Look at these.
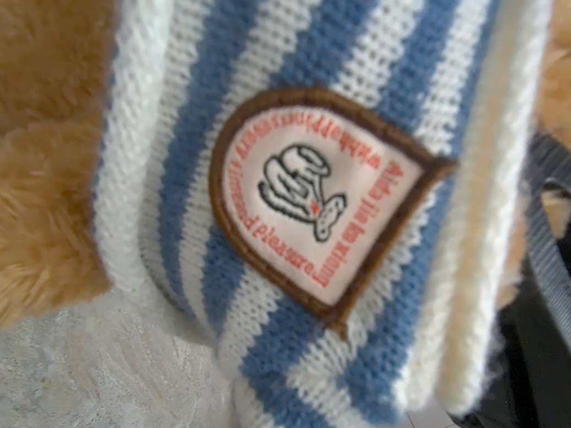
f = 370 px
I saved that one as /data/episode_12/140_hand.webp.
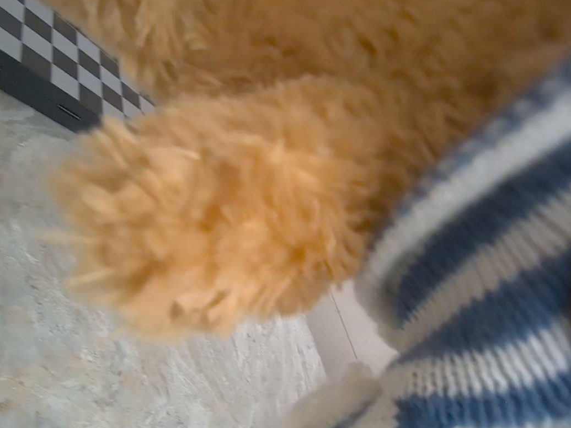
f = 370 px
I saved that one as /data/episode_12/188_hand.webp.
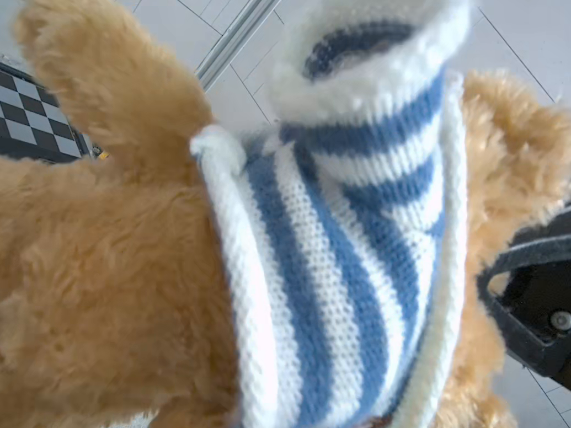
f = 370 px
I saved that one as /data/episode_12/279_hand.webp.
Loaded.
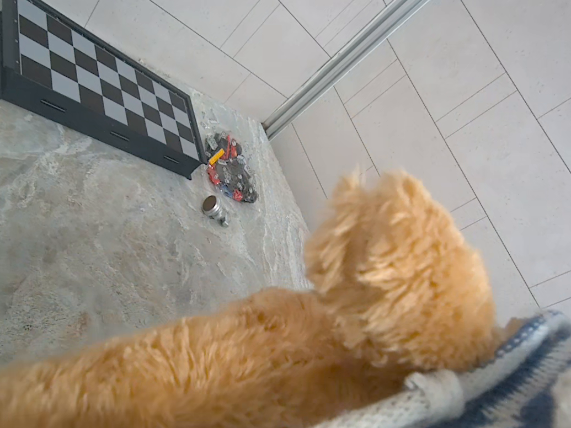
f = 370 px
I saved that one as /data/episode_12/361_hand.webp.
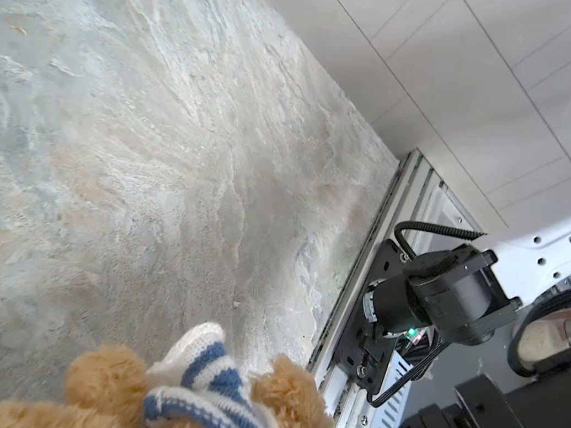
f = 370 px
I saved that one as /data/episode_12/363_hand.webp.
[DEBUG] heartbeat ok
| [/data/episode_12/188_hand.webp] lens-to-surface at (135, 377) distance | 313 mm. |
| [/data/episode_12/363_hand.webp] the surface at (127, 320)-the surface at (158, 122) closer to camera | The surface at (127, 320). |
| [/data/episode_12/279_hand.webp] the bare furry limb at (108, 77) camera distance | 103 mm. |
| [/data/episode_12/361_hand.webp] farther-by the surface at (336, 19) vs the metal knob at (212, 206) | 250 mm. |
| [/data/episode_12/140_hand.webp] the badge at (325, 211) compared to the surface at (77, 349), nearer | The badge at (325, 211). |
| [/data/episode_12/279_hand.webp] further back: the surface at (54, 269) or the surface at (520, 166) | The surface at (520, 166). |
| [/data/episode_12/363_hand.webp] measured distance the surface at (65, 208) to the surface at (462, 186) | 646 mm. |
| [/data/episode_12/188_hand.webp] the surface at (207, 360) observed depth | 405 mm. |
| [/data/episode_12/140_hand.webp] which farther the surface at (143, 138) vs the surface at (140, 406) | The surface at (140, 406). |
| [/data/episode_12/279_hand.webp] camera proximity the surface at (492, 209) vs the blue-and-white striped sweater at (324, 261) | The blue-and-white striped sweater at (324, 261). |
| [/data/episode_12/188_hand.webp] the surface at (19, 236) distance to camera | 291 mm. |
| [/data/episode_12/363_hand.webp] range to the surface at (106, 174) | 338 mm. |
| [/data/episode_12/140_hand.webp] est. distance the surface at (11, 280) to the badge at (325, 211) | 70 mm. |
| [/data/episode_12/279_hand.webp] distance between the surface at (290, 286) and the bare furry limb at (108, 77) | 74 mm. |
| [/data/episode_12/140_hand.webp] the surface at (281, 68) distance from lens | 61 mm. |
